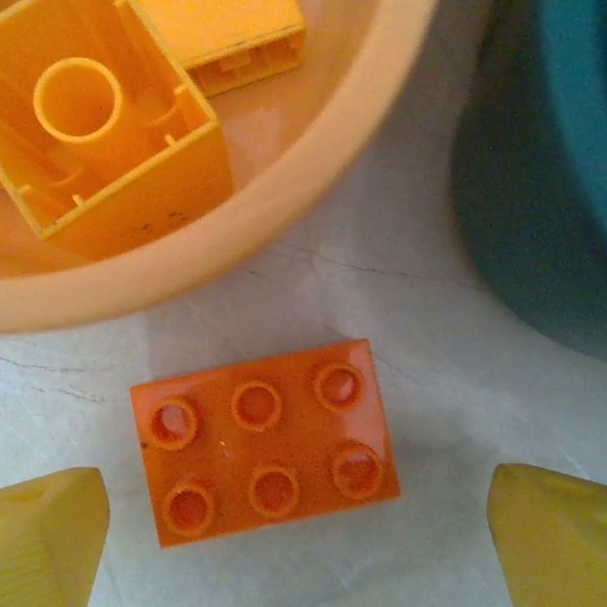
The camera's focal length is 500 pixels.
> Quick one: fingertip distance to the yellow-orange tub at pixel (307, 204)? In centimeters, please. Leave out the unit.
6
